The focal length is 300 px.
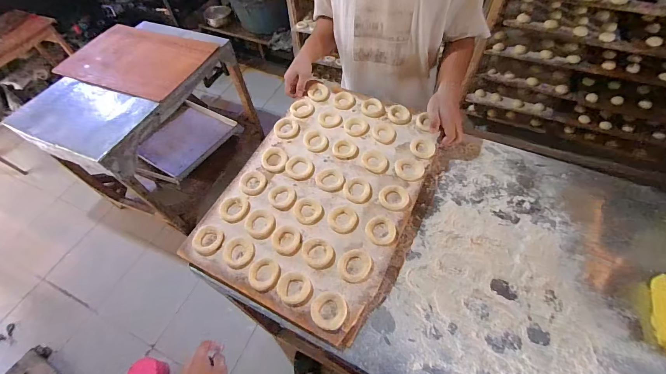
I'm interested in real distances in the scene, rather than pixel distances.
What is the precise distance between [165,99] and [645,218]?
5.356ft

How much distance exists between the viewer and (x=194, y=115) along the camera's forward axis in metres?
2.027

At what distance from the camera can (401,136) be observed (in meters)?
0.768

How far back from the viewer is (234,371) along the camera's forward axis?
4.707ft

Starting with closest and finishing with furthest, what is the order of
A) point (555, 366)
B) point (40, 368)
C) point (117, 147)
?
point (555, 366), point (117, 147), point (40, 368)

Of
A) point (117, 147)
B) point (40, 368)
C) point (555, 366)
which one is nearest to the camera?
point (555, 366)

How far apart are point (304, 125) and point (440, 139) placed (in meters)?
0.359

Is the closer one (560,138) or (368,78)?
(368,78)

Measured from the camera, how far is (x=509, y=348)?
0.535m

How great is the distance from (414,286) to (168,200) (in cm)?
155.3

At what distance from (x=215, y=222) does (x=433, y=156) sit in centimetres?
54.0

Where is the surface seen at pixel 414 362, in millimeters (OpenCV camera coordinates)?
(143, 310, 524)

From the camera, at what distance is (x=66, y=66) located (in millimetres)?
1451

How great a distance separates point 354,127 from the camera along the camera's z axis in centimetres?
79.5

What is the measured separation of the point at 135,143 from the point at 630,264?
165.9cm

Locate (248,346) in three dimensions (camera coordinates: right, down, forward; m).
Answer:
(-0.410, 0.778, 1.450)

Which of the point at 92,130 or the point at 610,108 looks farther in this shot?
the point at 610,108

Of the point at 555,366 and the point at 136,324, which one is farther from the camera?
the point at 136,324

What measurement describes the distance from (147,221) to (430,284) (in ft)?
5.731

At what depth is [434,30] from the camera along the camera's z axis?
2.582ft

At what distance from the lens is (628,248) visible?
0.701 meters

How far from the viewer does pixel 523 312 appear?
0.568 m

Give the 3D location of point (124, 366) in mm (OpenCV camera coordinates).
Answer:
(-999, 861, 1425)
